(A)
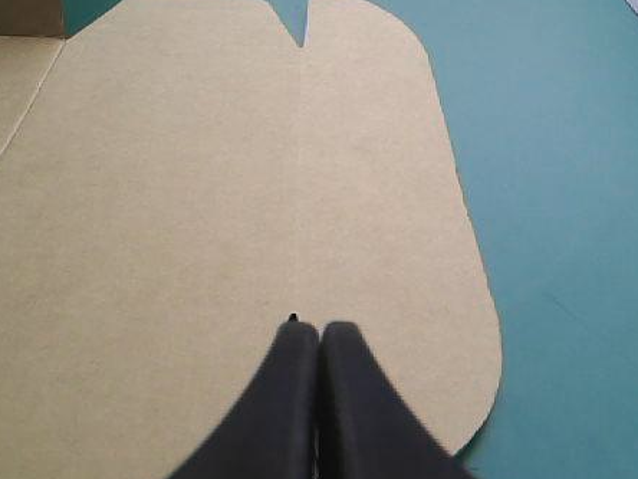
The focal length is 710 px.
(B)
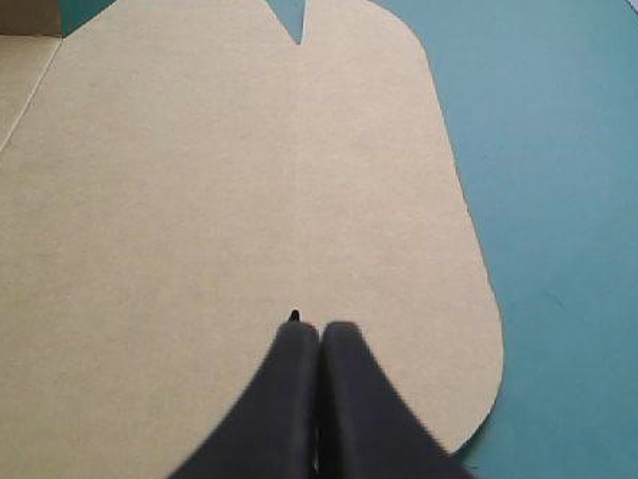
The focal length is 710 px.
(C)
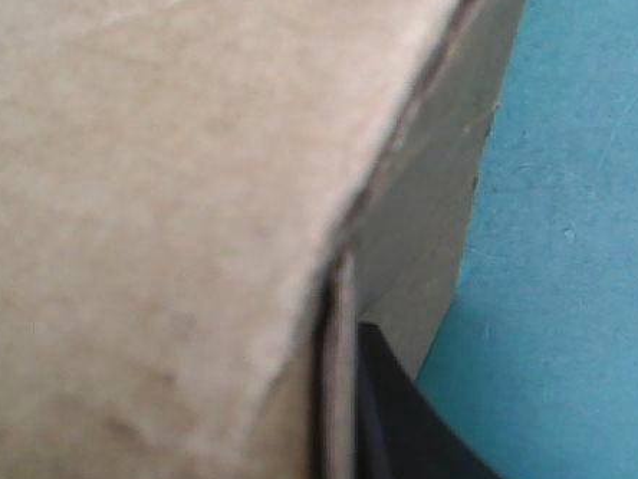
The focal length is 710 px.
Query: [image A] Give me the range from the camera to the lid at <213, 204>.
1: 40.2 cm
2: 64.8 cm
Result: 1
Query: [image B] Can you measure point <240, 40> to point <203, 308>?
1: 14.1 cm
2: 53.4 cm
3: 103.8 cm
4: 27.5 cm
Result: 4
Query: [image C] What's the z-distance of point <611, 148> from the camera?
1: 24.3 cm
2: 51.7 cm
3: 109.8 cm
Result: 1
